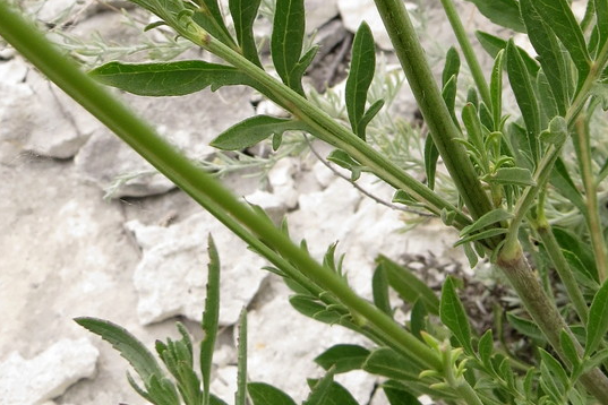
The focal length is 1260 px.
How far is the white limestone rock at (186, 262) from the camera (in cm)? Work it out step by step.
Opposite edges: (134, 272), (267, 272)
Physical size ≈ 5.2 cm
Size in the image = 267 − 134 = 133 px
Distance from the camera = focal length × physical size ÷ size in the image = 1260 × 5.2 ÷ 133 = 49.3 cm
